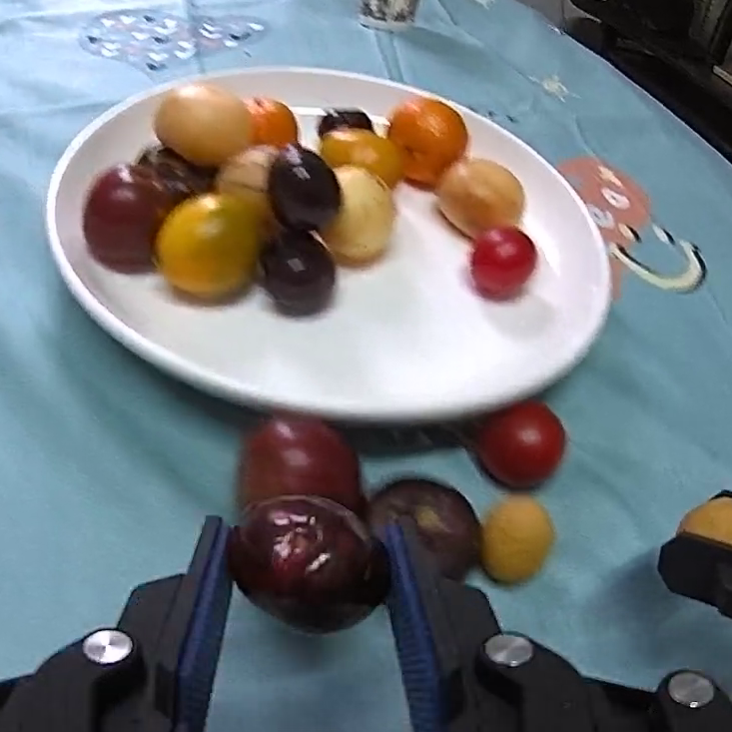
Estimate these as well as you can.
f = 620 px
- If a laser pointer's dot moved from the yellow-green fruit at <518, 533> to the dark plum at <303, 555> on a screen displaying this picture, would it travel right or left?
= left
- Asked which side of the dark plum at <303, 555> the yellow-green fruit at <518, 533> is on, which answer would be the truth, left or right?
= right
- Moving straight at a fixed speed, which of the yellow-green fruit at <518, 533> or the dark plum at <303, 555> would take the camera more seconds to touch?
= the yellow-green fruit
